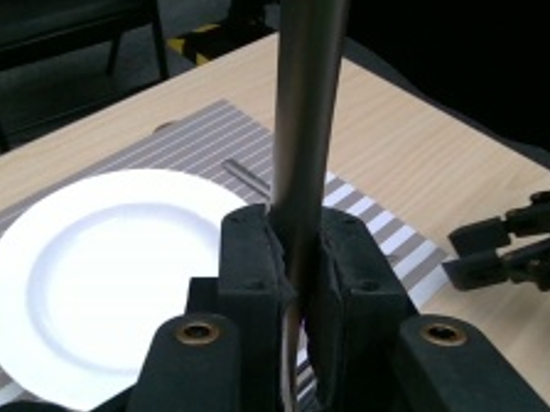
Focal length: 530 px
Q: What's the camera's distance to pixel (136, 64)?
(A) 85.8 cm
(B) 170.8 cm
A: (B)
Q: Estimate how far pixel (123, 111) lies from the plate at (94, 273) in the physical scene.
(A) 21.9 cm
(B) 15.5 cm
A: (A)
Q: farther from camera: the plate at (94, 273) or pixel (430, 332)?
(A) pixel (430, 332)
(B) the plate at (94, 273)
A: (B)
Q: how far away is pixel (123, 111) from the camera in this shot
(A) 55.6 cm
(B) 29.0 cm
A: (A)
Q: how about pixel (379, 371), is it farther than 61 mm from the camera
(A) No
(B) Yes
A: (B)
